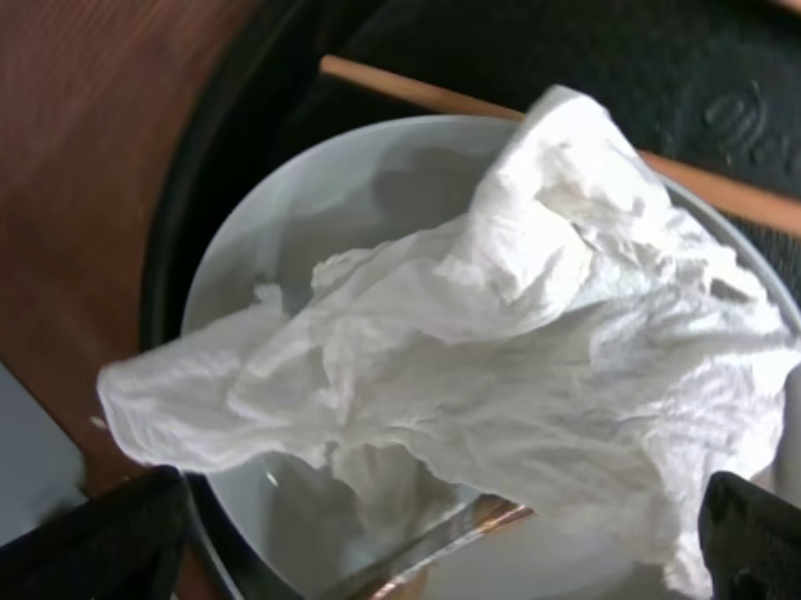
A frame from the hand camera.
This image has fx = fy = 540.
Input: How far away does the pale plate at column 381, row 184 sit from the point where this was shot? Measure in centimetres. Tell me briefly.
Output: Somewhere near 14.3 centimeters.
Input: Tell me the up/down offset of the pale plate at column 381, row 184 relative to the end effector's line of sight in the wrist image. Measure in centimetres. Answer in a sentence.
Output: You need 3.9 centimeters up.
Input: lateral offset of the pale plate at column 381, row 184 from the gripper fingers? Measure in centimetres. Tell me briefly.
Output: Something like 1.6 centimeters to the left.
